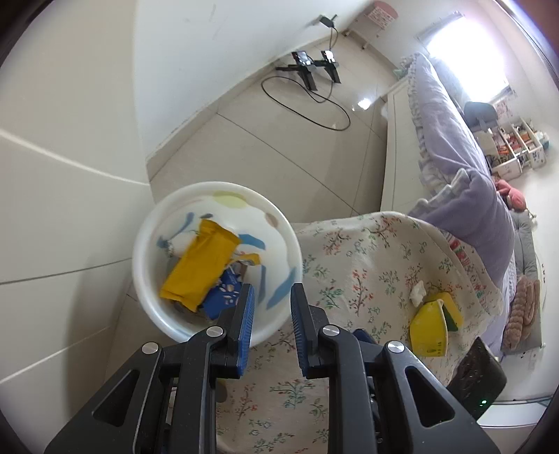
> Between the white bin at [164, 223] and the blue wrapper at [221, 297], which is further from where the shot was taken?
the blue wrapper
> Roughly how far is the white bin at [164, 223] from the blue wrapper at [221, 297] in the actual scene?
12.4 cm
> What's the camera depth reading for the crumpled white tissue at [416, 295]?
30.2 cm
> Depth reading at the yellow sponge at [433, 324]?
26.8 cm
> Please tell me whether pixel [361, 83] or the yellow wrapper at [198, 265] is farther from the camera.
pixel [361, 83]
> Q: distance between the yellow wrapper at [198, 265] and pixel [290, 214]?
42.4 cm
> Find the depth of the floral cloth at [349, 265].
27.7 cm
